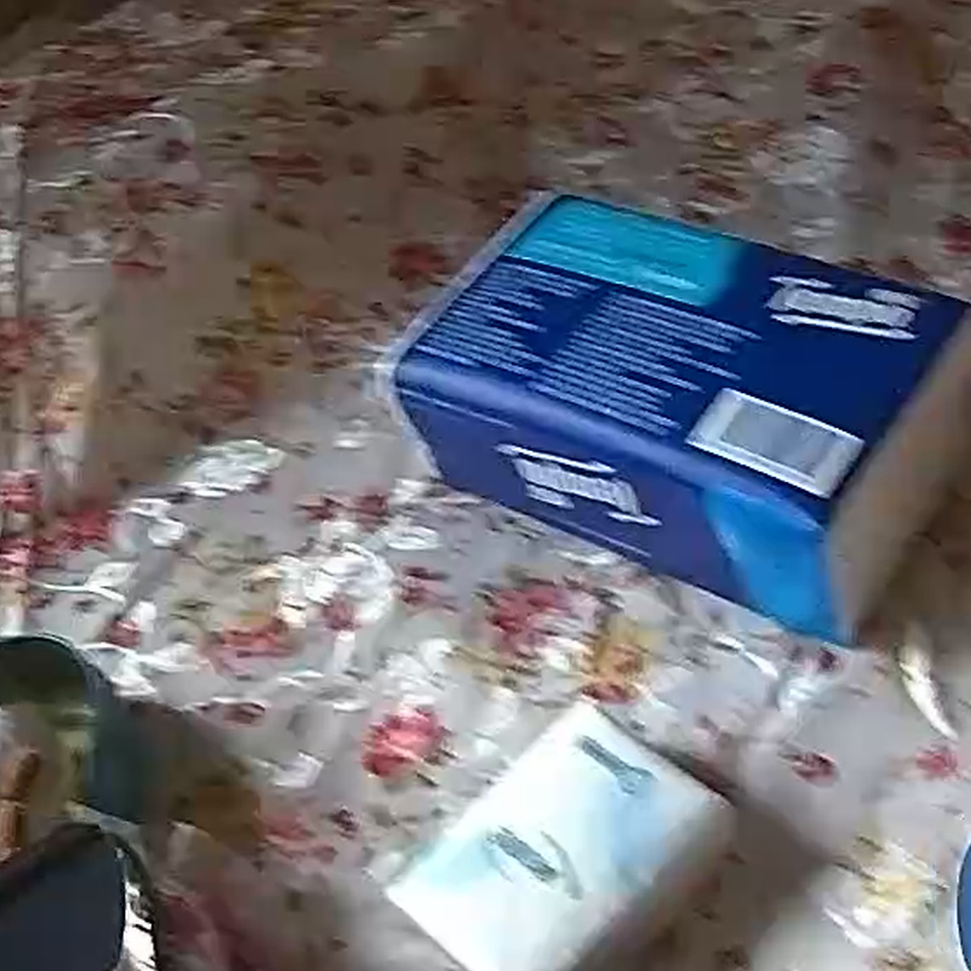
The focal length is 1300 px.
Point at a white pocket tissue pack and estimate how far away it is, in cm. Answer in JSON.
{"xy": [571, 860], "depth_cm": 30.0}
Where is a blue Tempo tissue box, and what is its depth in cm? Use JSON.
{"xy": [707, 404], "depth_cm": 33.8}
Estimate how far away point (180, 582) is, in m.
0.424
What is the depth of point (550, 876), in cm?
29.9
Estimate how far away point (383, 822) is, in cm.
35.0
